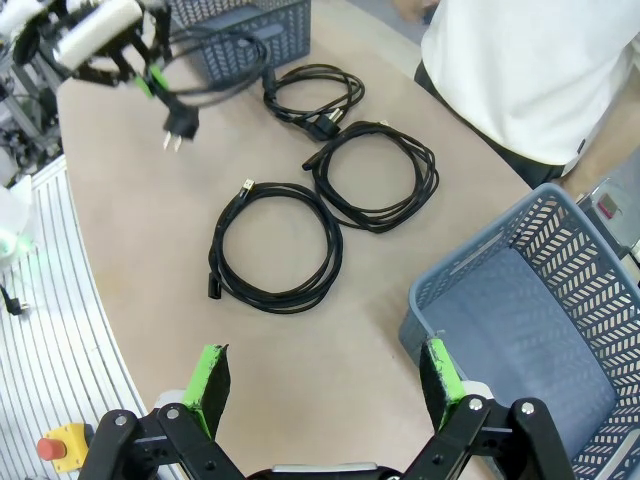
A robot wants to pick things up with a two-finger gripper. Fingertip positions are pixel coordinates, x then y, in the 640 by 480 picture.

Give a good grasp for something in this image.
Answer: [[204, 269], [236, 258]]

